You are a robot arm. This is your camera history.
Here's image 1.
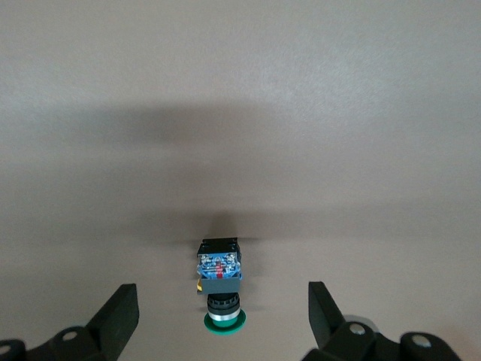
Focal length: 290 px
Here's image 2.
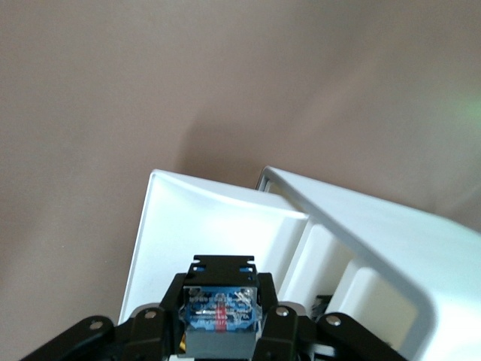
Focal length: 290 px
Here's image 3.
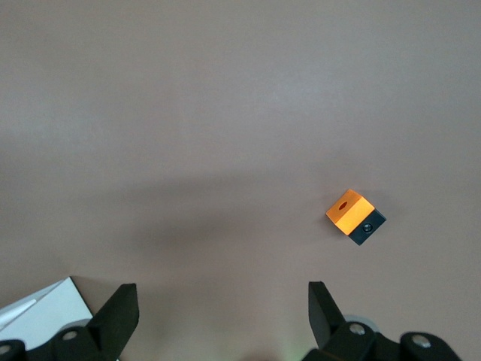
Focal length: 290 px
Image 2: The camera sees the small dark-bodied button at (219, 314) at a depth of 13.0 cm.
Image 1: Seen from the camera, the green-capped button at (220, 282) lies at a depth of 24.5 cm.
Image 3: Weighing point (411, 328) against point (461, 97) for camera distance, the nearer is point (461, 97).
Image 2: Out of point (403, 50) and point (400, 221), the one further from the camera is point (403, 50).
